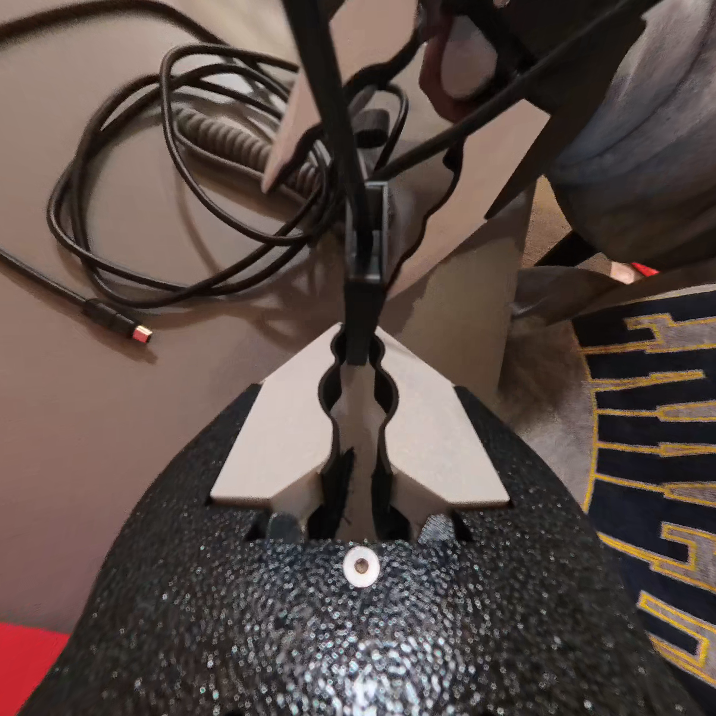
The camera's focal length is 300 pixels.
Query: Find the distance between the point at [626, 119] and the camera. [centimetres]
Result: around 17.8 centimetres
Query: Find the distance between the point at [248, 91] and the camera. [centimetres]
Result: around 19.7 centimetres
Query: Find the distance between the point at [412, 321] and the camera. [centimetres]
Result: around 19.9 centimetres
Query: Find the distance between the point at [511, 401] and the camera. [centimetres]
Result: around 25.9 centimetres
Query: Find the distance between the point at [368, 356] and the camera. [centimetres]
Result: around 13.5 centimetres
Query: Find the distance between the point at [285, 472] and the camera. [centimetres]
Result: around 6.9 centimetres
